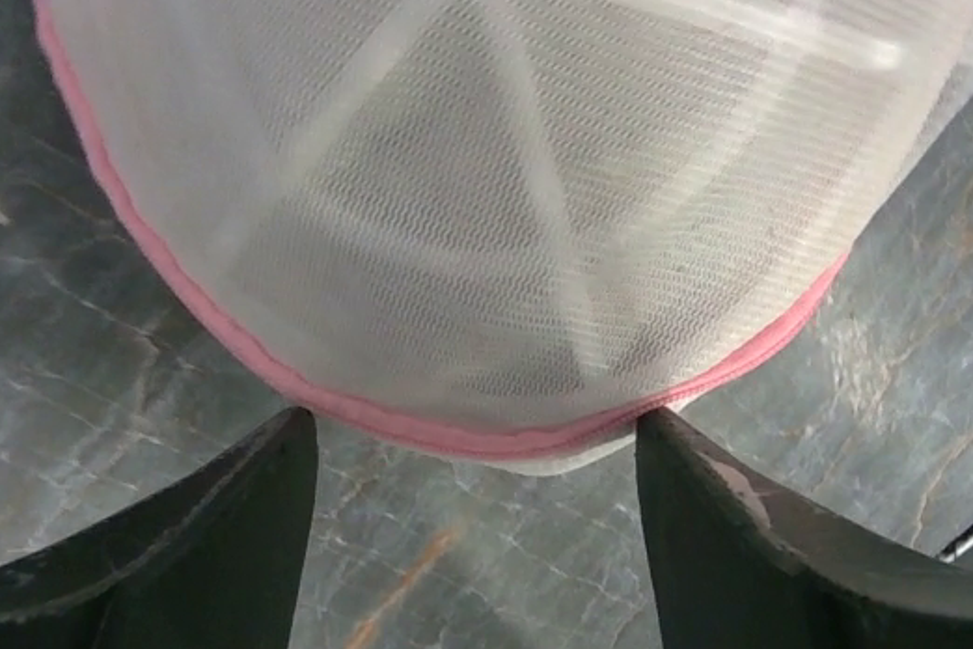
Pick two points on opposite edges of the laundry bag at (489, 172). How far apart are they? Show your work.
True span ≈ 13.1 cm
Edge pixels: (95, 172), (904, 172)
Span in pixels = 904 − 95 = 809 px
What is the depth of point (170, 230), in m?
0.123
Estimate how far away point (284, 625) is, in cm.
12.4
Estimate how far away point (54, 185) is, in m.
0.148
